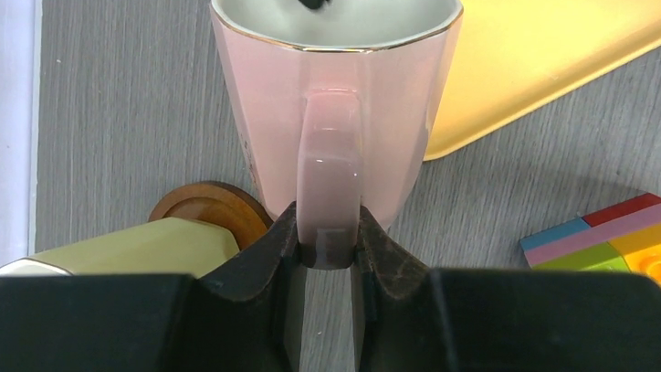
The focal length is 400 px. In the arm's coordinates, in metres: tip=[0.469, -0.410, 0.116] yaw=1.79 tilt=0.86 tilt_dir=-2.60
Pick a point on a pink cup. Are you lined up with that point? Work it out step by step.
Pink cup: at (337, 69)
Spot straight below the gripper: (380, 185)
Error right in the picture ≈ 0.017 m (measured in the arm's xy plane; from this camera angle, the point appears left of the landing spot)
Error up in the picture ≈ 0.046 m
Picture right, in the arm's axes = (cos(yaw), sin(yaw)) = (cos(1.79), sin(1.79)) = (-0.217, 0.976)
Picture up, in the arm's axes = (-sin(yaw), cos(yaw)) = (-0.976, -0.217)
Move = error right × picture right + error up × picture up = 0.017 × (-0.217, 0.976) + 0.046 × (-0.976, -0.217) = (-0.049, 0.007) m
Goal = tip + move = (0.469, -0.410) + (-0.049, 0.007) = (0.420, -0.403) m
Distance to move = √((-0.049)² + 0.007²) = 0.049 m
Lined up (within 0.02 m)? 0.049 ≥ 0.02, so no
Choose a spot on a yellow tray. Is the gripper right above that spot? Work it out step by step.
Yellow tray: at (576, 5)
Spot straight below the gripper: (380, 185)
Error right in the picture ≈ 0.097 m
Error up in the picture ≈ 0.090 m
Picture right, in the arm's axes = (cos(yaw), sin(yaw)) = (cos(1.79), sin(1.79)) = (-0.217, 0.976)
Picture up, in the arm's axes = (-sin(yaw), cos(yaw)) = (-0.976, -0.217)
Move = error right × picture right + error up × picture up = 0.097 × (-0.217, 0.976) + 0.090 × (-0.976, -0.217) = (-0.109, 0.075) m
Goal = tip + move = (0.469, -0.410) + (-0.109, 0.075) = (0.360, -0.335) m
Distance to move = √((-0.109)² + 0.075²) = 0.132 m
Lined up (within 0.02 m)? 0.132 ≥ 0.02, so no
